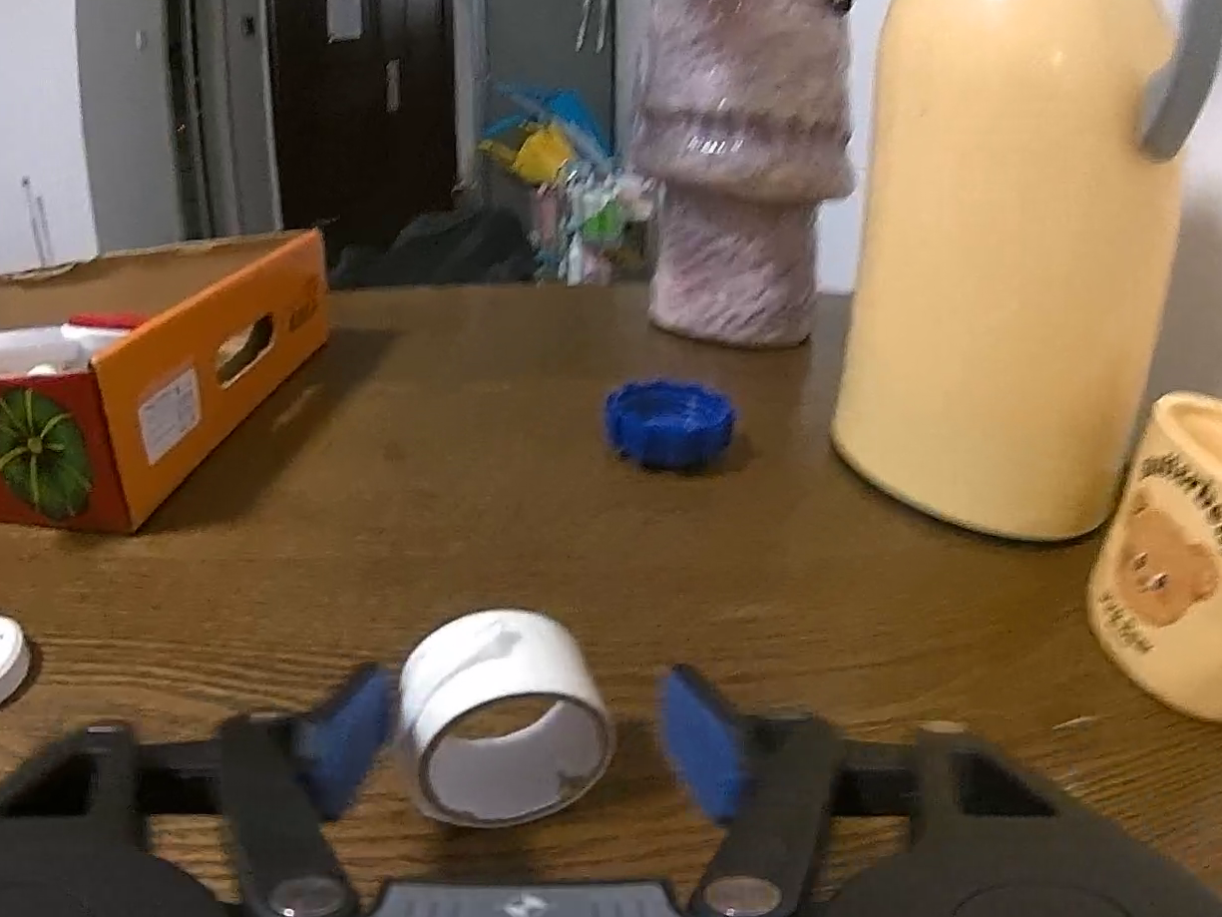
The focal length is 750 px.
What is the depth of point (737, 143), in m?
0.357
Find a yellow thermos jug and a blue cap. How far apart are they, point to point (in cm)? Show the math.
Yellow thermos jug: at (1016, 204), depth ≈ 19.6 cm
Blue cap: at (671, 423), depth ≈ 30.1 cm
Difference in the image plane ≈ 12.6 cm
Depth difference = 30.1 - 19.6 = 10.5 cm
Distance = √(difference in the image plane² + depth difference²) = √(12.6² + 10.5²) = 16.4 cm
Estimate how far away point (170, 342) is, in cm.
26.8
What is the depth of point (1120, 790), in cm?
14.5
